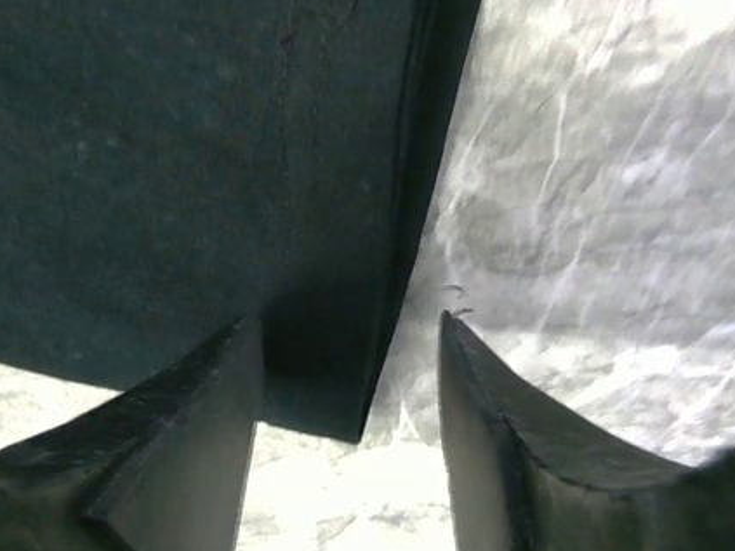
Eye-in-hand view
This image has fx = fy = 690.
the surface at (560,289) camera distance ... 15.1 centimeters.
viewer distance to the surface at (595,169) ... 13.5 centimeters.
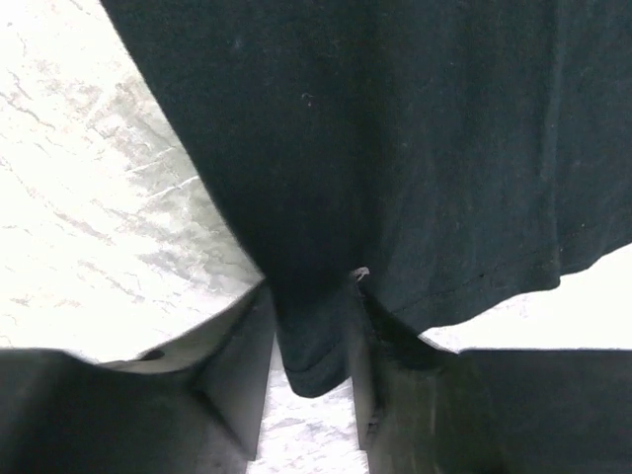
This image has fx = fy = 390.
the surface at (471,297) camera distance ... 18.6 centimeters.
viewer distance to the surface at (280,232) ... 13.8 centimeters.
